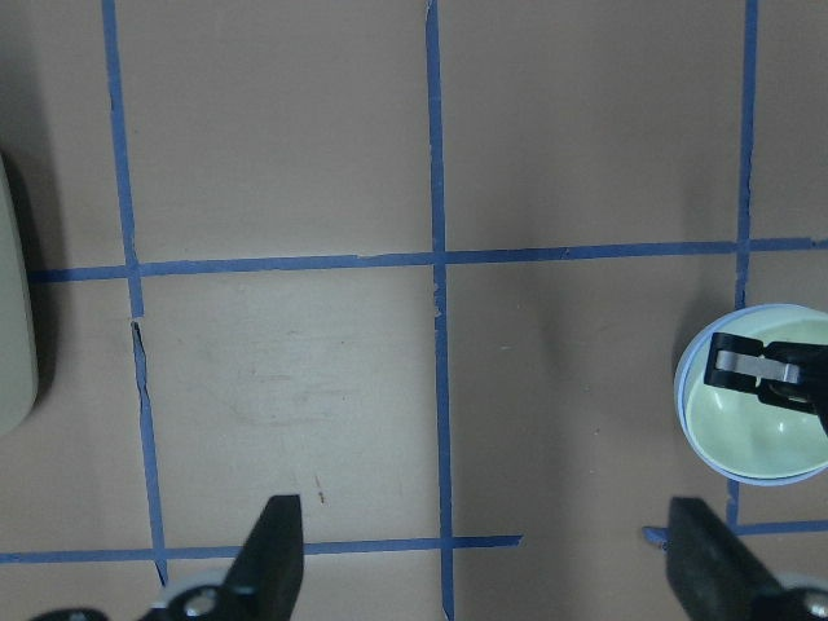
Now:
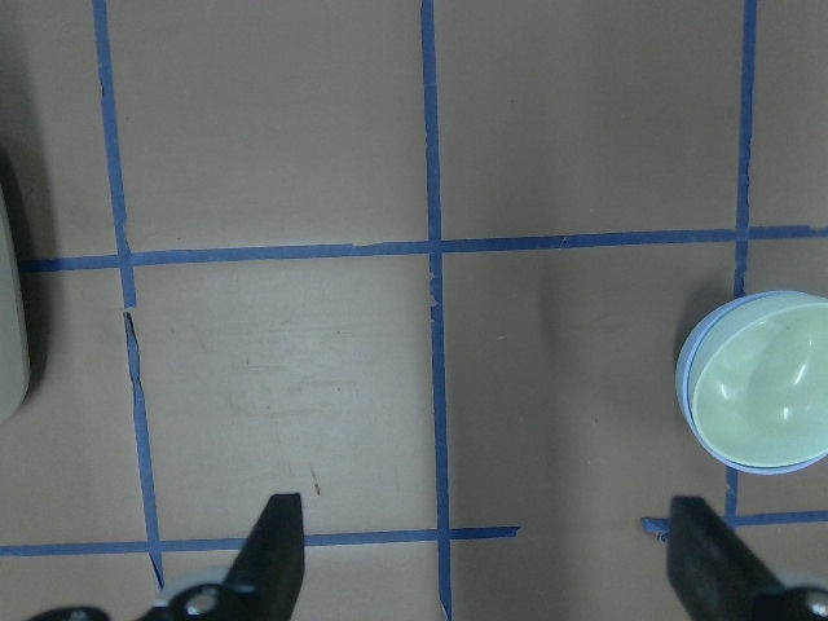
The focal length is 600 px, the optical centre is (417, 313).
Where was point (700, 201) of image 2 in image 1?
[701, 213]
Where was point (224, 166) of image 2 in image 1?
[231, 178]
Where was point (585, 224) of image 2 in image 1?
[587, 236]
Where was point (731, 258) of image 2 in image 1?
[732, 270]
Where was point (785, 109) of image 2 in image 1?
[785, 123]
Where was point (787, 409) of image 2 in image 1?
[783, 421]
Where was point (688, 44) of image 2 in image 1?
[689, 60]
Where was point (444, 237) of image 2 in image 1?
[448, 248]
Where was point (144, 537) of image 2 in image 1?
[149, 545]
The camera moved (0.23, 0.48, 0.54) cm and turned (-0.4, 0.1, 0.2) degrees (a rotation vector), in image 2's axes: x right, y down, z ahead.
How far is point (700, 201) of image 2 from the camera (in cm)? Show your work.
Same point in image 1: (701, 213)
Lens distortion: small
Without the rotation = (701, 213) rotated by (0.4, -0.1, -0.2) degrees = (700, 208)
Disparity in y = 208 - 201 = 7 px, too small to triangulate
Depth ≈ 46.6 cm
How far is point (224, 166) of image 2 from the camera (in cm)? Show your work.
Same point in image 1: (231, 178)
Lens distortion: small
Without the rotation = (231, 178) rotated by (0.4, -0.1, -0.2) degrees = (229, 174)
Disparity in y = 174 - 166 = 8 px, too small to triangulate
Depth ≈ 45.9 cm
